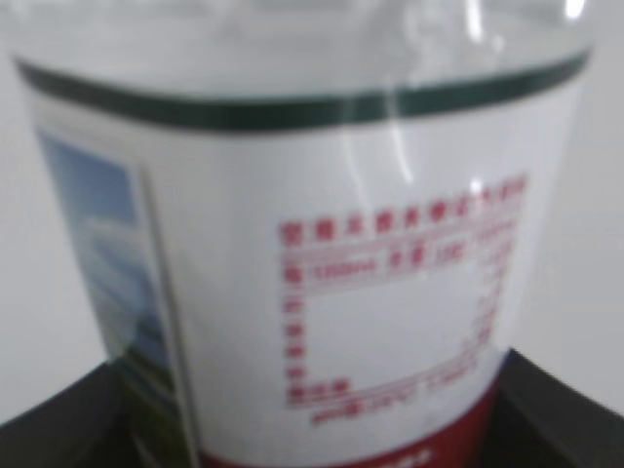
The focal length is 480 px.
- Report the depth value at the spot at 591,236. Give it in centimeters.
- 31 centimeters.
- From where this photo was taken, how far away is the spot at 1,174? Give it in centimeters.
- 39 centimeters.
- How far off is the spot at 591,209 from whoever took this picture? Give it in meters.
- 0.31 meters.
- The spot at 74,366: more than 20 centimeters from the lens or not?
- Yep.
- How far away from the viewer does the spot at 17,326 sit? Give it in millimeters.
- 361 millimeters.
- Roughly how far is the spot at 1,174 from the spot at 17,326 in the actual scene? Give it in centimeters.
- 12 centimeters.
